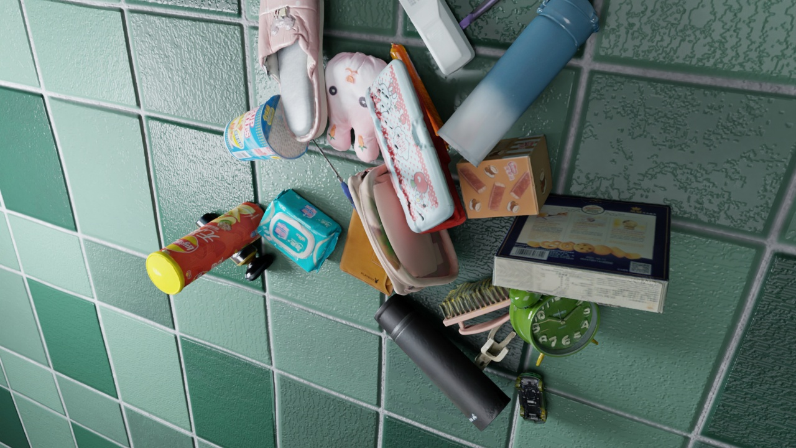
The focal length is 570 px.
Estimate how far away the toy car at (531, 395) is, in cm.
90.1
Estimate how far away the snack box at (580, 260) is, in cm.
68.2
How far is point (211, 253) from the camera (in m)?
0.899
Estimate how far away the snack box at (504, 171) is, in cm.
73.7
